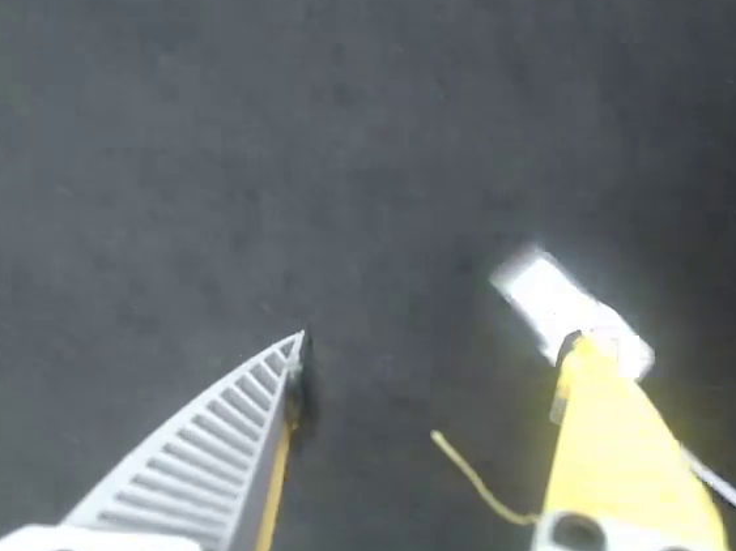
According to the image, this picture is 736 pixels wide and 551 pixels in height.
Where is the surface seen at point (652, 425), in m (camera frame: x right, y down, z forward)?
(0.047, 0.025, 0.099)

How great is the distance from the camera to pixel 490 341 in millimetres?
176

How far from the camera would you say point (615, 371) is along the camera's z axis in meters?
0.11

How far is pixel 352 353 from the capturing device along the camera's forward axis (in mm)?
181

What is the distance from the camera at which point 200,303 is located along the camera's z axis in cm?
18.2

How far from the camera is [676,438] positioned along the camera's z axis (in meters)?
0.18

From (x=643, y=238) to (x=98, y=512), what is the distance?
14.7cm

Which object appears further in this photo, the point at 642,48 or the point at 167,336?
the point at 167,336

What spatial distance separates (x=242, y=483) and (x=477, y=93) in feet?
0.39

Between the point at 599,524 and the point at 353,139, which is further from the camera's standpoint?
the point at 353,139

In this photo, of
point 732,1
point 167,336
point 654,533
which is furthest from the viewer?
point 167,336

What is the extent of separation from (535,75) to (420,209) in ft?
0.15

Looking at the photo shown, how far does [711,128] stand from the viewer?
15.7 centimetres

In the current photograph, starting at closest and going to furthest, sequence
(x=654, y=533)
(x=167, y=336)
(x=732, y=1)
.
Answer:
1. (x=654, y=533)
2. (x=732, y=1)
3. (x=167, y=336)

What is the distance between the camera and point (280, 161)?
171 millimetres

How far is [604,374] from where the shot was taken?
11.2 cm

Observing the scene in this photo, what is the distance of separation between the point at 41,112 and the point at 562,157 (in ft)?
0.49

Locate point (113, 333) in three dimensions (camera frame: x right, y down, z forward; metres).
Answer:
(-0.080, 0.018, 0.188)

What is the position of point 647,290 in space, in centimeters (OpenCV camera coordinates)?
(7.9, 0.4, 16.8)

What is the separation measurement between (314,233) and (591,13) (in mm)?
95

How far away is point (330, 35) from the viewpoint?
0.16 m

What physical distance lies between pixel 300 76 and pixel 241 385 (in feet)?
0.31
